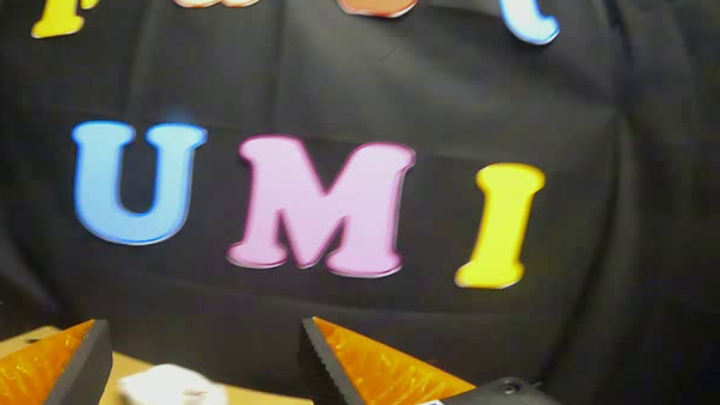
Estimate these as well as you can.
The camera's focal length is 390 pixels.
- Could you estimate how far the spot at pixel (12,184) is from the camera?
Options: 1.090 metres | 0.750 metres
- 0.750 metres
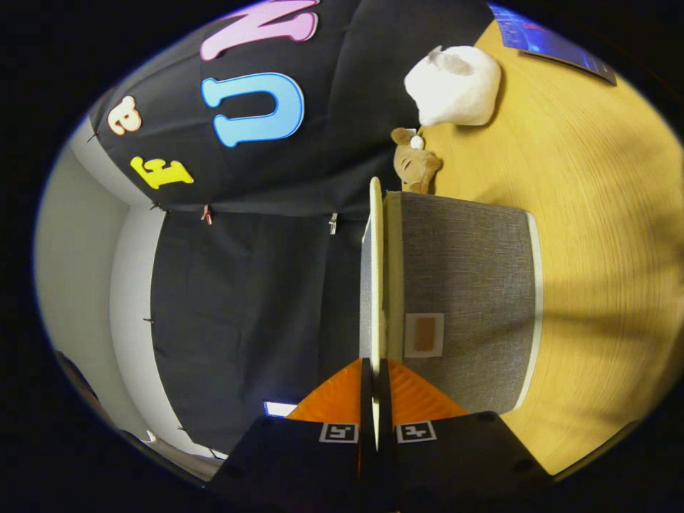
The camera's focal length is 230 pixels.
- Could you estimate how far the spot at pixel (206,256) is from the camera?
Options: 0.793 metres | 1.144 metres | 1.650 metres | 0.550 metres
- 1.144 metres
